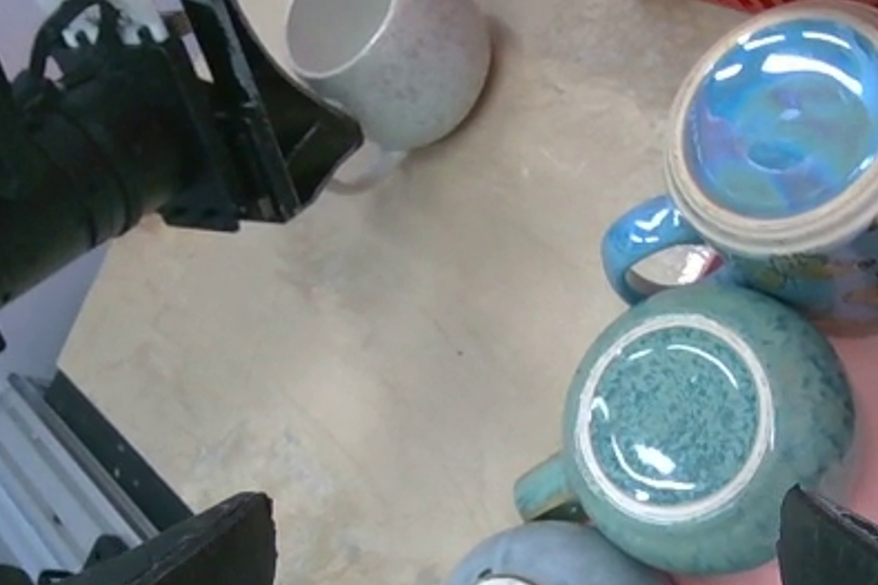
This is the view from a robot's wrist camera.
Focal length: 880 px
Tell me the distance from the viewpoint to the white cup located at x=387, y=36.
approx. 41.3 centimetres
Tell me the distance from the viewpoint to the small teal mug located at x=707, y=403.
approx. 29.5 centimetres
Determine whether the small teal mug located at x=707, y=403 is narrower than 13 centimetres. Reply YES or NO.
YES
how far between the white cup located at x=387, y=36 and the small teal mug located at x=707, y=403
approx. 24.6 centimetres
